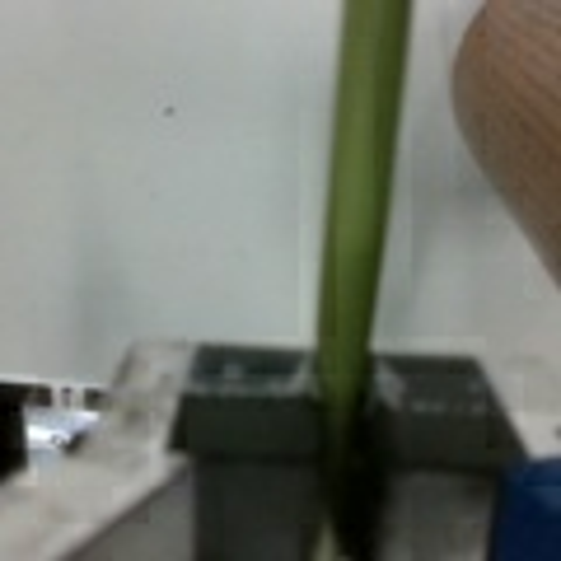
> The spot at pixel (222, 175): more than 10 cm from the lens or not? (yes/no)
yes
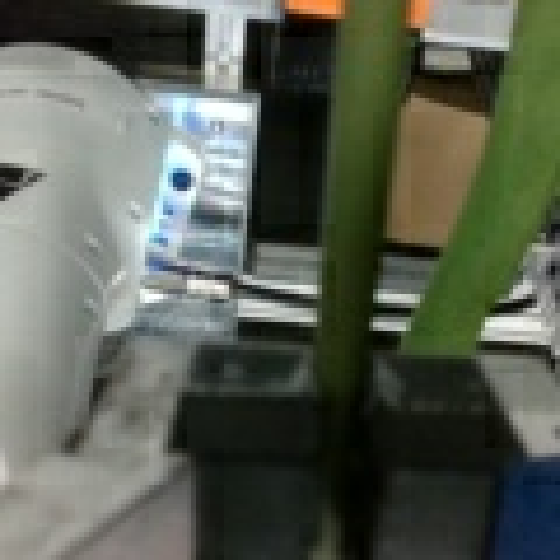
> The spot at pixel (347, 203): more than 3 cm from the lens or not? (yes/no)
yes
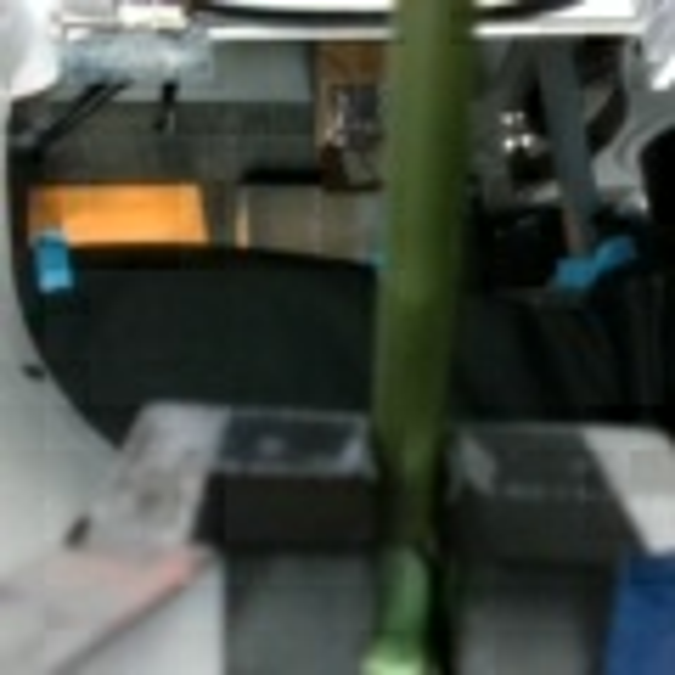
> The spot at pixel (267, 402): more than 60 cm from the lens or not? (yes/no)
yes
